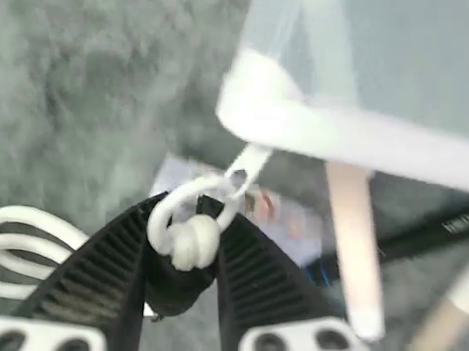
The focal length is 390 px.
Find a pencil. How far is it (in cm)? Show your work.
Position in the image: (351, 230)
Edge pixels: (337, 252), (376, 248)
Size in pixels = √((376 − 337)² + (252 − 248)²) = 39 px
True size ≈ 1.3 cm
Distance = focal length × true size / size in pixels = 390 × 1.3 / 39 = 13.0 cm
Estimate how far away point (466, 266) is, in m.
0.15
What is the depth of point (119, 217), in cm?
11.2
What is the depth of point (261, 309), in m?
0.09
